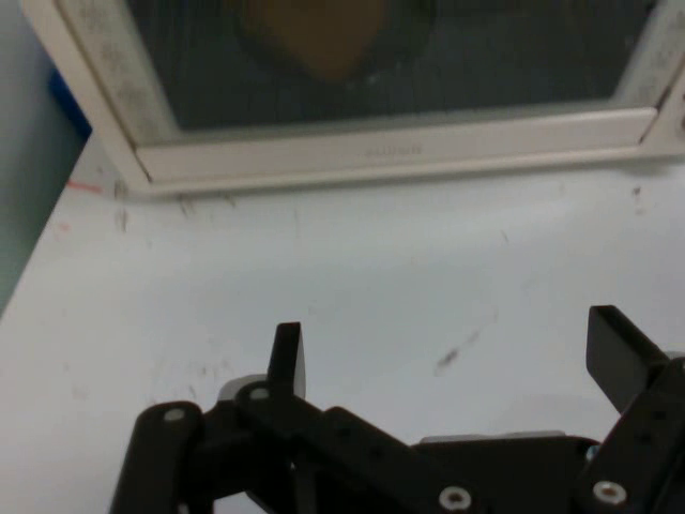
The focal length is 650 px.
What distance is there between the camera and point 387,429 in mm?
466

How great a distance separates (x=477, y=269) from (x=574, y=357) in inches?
3.88

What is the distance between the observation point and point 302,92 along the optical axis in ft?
1.515

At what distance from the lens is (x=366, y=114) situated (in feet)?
1.591

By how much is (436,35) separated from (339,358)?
0.241 meters

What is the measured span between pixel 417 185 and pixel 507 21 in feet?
0.592

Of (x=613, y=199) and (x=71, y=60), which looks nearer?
(x=71, y=60)

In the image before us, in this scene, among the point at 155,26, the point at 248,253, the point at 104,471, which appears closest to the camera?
the point at 155,26

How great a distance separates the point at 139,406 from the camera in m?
0.483

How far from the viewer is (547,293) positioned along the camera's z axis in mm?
513

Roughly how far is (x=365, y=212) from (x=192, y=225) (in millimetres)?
150

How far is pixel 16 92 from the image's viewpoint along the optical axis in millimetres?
689

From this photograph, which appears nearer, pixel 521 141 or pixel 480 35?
pixel 480 35

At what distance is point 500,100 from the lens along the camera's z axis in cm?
48.0

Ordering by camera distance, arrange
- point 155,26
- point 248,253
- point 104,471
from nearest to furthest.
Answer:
point 155,26
point 104,471
point 248,253

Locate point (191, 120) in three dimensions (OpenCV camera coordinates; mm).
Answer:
(-111, -99, 475)

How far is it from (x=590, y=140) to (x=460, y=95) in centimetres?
12.4

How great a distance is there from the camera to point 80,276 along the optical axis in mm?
541

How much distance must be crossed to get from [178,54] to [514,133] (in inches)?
10.12

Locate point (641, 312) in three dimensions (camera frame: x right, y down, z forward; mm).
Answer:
(230, 43, 503)

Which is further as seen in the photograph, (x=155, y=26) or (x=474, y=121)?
(x=474, y=121)

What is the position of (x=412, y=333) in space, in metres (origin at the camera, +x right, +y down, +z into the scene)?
(0.054, 0.060, 0.500)

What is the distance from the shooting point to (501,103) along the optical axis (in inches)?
19.00
